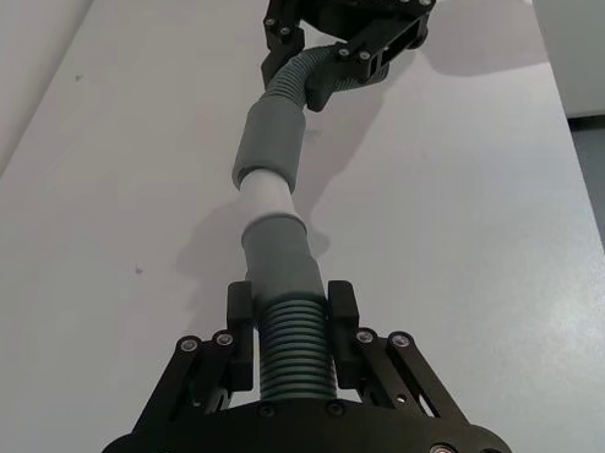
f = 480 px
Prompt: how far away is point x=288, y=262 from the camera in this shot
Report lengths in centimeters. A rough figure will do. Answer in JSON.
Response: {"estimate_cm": 16}

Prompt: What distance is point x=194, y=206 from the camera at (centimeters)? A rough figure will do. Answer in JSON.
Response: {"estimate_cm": 38}

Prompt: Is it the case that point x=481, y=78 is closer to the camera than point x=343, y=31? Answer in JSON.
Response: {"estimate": false}

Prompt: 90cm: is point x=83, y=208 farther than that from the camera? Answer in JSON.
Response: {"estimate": false}

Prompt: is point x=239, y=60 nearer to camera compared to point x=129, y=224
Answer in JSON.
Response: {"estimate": false}

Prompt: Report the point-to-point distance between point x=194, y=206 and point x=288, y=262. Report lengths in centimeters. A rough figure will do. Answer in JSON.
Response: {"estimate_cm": 23}

